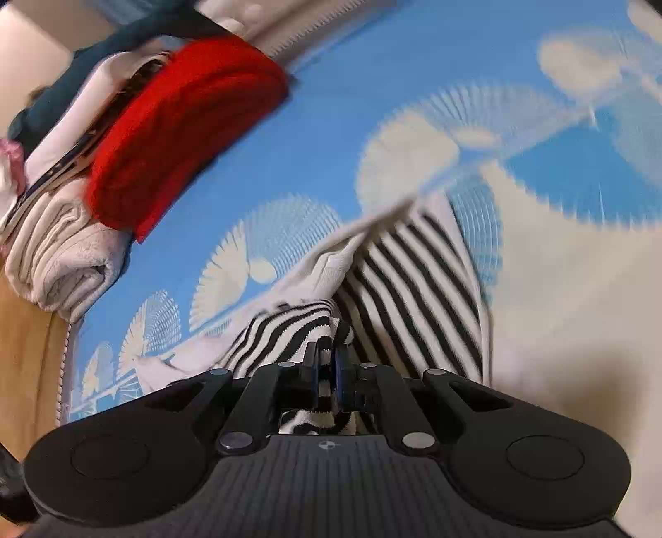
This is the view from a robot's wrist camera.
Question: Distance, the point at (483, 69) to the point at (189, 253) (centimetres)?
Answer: Around 57.2 cm.

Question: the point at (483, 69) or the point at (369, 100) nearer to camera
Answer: The point at (483, 69).

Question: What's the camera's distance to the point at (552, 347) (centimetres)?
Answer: Around 17.3 cm.

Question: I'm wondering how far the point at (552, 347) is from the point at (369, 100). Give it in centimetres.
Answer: Around 42.2 cm.

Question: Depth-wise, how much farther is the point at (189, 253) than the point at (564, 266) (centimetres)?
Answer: Around 34.0 cm.

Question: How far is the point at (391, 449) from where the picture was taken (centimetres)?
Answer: Around 5.5 cm.

